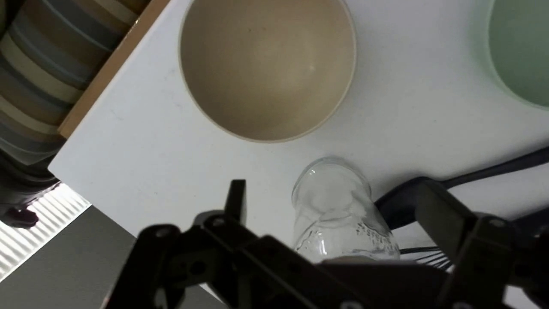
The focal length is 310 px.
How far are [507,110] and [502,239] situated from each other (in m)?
0.294

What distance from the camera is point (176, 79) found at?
0.346 m

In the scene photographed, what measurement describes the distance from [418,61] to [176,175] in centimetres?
30.4

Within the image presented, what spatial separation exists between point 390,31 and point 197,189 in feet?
0.928

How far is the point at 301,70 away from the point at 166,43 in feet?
0.480

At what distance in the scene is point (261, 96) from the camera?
33.6cm

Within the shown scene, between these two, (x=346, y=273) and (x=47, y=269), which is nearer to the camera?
(x=346, y=273)

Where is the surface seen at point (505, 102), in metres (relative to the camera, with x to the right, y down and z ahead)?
(0.241, -0.056, 0.330)

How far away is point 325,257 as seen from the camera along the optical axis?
23.4 centimetres

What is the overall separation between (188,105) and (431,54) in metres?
0.263

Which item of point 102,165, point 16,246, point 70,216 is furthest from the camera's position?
point 70,216

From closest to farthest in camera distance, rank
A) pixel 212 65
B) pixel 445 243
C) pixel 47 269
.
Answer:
pixel 445 243 < pixel 212 65 < pixel 47 269

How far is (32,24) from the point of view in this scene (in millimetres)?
392

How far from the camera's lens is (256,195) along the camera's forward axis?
394 millimetres

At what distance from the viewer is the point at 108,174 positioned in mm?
398

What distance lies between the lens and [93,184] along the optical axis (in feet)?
1.332

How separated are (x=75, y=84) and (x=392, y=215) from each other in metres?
0.438

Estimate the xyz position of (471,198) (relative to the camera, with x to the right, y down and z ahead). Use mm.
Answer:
(232, 50, 374)

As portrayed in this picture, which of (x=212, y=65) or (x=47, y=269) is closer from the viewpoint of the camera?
(x=212, y=65)

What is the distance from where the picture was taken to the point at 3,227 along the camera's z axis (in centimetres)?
75.7

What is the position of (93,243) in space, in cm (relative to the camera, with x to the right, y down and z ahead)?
(-46.3, 22.1, 79.9)

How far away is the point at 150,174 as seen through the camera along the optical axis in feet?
1.291

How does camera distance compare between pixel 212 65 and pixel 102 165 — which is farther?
pixel 102 165
